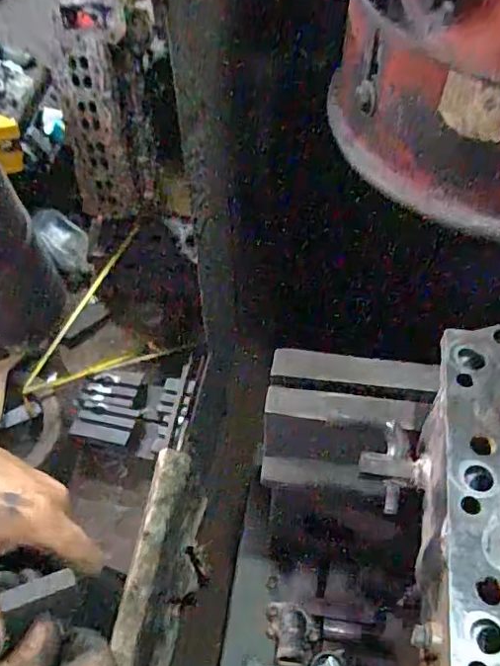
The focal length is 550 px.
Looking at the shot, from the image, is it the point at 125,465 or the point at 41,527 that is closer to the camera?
the point at 41,527

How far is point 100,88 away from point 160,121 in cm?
19.8

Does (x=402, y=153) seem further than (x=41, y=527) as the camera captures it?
Yes

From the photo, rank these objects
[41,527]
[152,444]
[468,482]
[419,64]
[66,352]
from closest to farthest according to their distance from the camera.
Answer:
1. [41,527]
2. [468,482]
3. [419,64]
4. [152,444]
5. [66,352]

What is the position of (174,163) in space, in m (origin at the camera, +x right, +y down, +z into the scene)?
(-0.243, -0.507, 1.873)

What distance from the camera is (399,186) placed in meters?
0.526

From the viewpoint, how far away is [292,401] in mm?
524

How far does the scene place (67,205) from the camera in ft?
6.816

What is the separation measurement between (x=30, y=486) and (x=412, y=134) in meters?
0.404

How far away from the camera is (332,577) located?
72.8cm

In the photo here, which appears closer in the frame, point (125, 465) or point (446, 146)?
point (446, 146)

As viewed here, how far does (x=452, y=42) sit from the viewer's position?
47.9 cm

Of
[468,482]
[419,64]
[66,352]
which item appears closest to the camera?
[468,482]

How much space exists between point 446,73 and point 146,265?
160.8 centimetres

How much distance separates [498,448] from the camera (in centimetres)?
37.0

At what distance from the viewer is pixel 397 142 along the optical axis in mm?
506

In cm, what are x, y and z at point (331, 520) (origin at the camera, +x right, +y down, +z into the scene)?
(11.8, 27.6, 76.8)

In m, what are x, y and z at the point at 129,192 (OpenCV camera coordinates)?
(-0.409, -0.448, 1.981)

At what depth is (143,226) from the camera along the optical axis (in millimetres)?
2006

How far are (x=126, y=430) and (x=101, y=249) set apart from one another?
30.80 inches

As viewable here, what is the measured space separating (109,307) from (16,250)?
1.138 ft

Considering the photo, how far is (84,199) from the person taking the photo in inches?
80.36

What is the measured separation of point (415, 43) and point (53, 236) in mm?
1836
